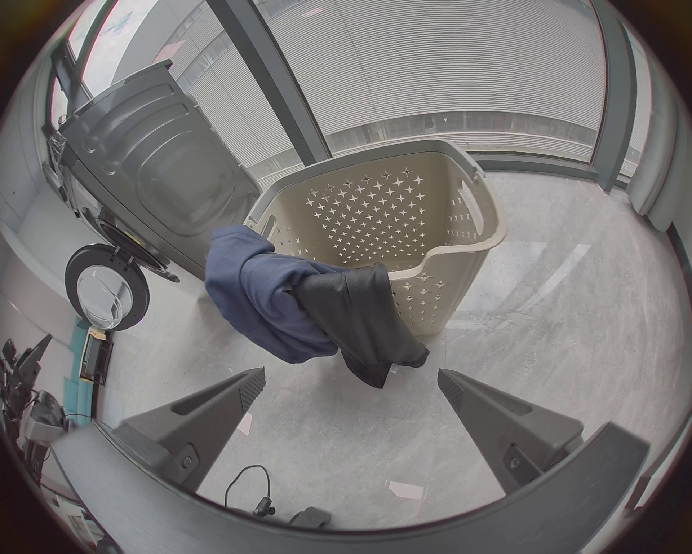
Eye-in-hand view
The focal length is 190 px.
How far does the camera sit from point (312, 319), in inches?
Around 10.2 inches.
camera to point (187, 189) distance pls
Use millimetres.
381 millimetres from the camera.
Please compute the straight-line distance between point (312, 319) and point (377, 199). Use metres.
Around 0.284 metres.
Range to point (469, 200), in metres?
Approximately 0.231 metres.
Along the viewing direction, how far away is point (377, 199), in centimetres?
Somewhere near 38.5 centimetres.
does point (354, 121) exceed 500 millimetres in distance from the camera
Yes.
